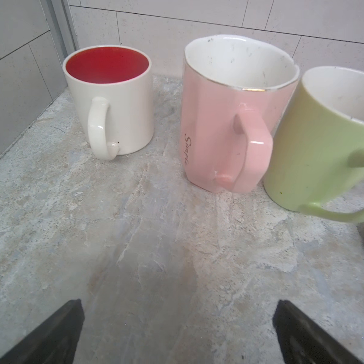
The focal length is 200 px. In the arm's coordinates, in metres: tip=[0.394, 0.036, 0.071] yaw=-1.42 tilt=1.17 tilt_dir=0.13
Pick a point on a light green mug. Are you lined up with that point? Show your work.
Light green mug: pixel (321, 150)
Going straight down, the gripper lands at: (171, 335)
Gap right in the picture ≈ 0.104 m
Gap up in the picture ≈ 0.092 m
Picture right, in the arm's axes = (cos(yaw), sin(yaw)) = (cos(-1.42), sin(-1.42)) = (0.150, -0.989)
Picture up, in the arm's axes = (-sin(yaw), cos(yaw)) = (0.989, 0.150)
Move = gap right × picture right + gap up × picture up = 0.104 × (0.150, -0.989) + 0.092 × (0.989, 0.150) = (0.107, -0.089) m
Target = tip + move = (0.394, 0.036) + (0.107, -0.089) = (0.501, -0.053) m
Length of the move = √(0.107² + (-0.089)²) = 0.139 m
Lined up (within 0.02 m)? 0.139 ≥ 0.02, so no
